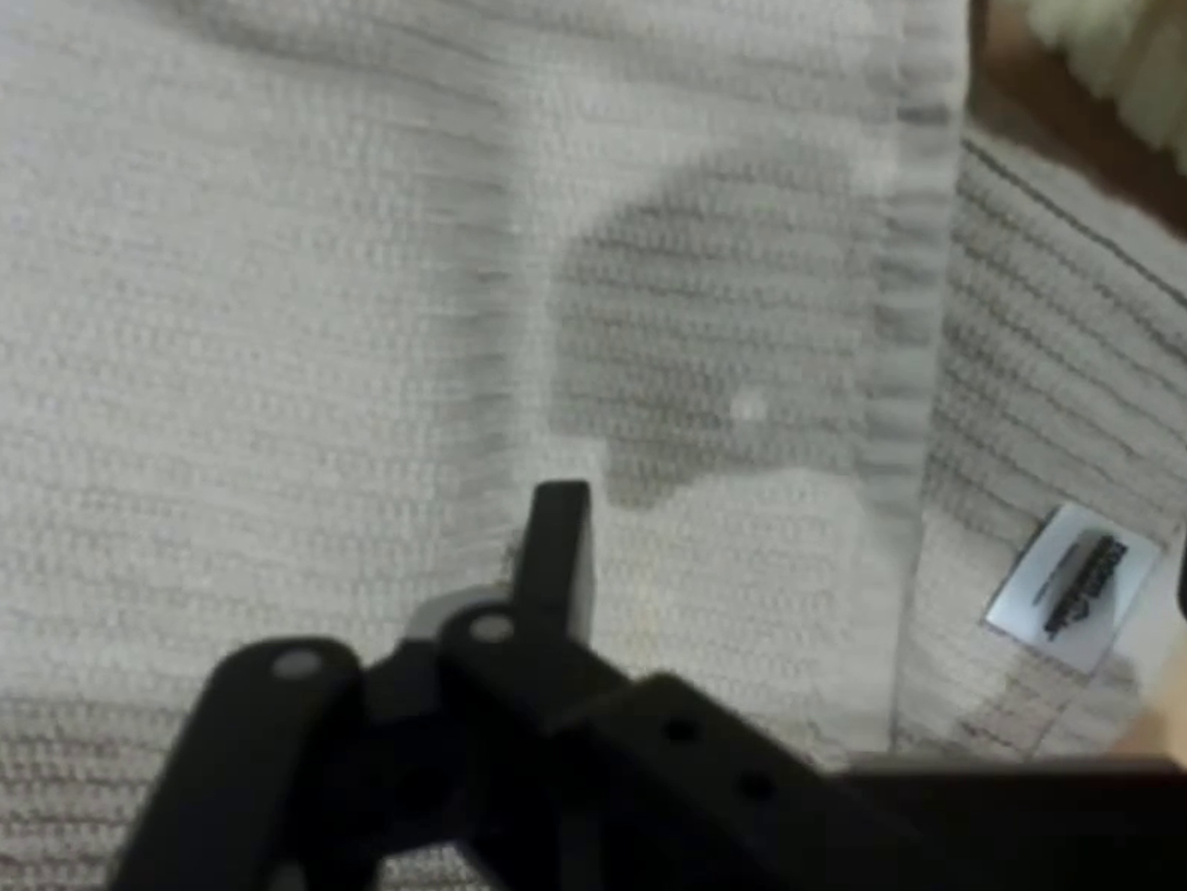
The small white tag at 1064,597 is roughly 2.1 cm across.
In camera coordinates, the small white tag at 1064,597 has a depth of 18.7 cm.
